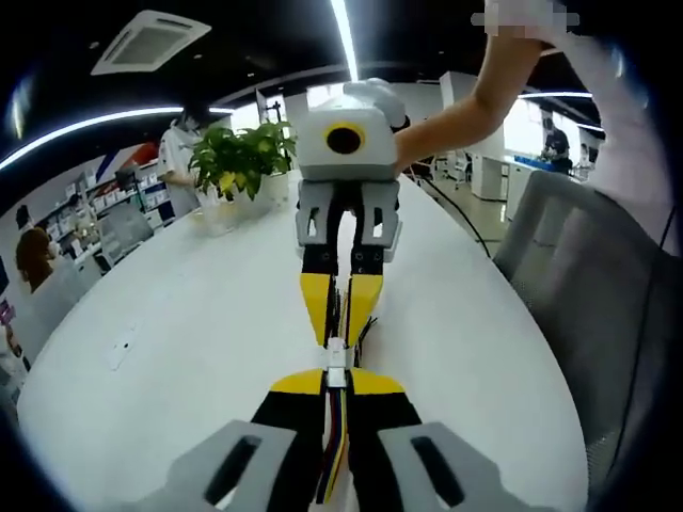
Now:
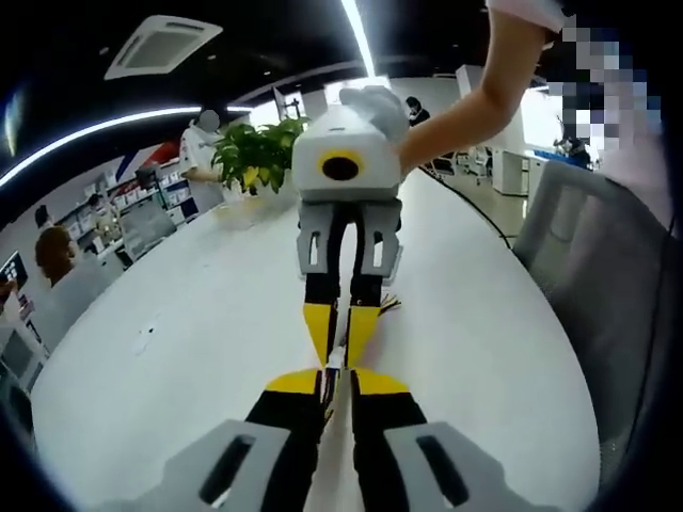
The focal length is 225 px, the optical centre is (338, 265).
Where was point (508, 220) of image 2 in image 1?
[486, 224]
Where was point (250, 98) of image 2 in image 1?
[232, 100]
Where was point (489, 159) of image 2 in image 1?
[468, 165]
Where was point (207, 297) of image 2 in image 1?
[181, 310]
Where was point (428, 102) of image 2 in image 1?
[411, 108]
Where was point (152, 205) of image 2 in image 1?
[130, 207]
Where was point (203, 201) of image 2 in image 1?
[180, 205]
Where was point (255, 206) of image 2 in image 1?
[232, 211]
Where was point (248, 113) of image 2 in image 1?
[229, 115]
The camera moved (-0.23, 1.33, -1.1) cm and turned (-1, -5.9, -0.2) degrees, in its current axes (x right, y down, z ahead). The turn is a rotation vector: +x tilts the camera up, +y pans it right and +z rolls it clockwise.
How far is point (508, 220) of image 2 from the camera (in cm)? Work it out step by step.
In image 1: (486, 224)
Lens distortion: too large to triangulate
Estimated depth ≈ 222.7 cm
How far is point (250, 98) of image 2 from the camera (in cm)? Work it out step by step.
In image 1: (232, 100)
Lens distortion: too large to triangulate
Estimated depth ≈ 465.5 cm
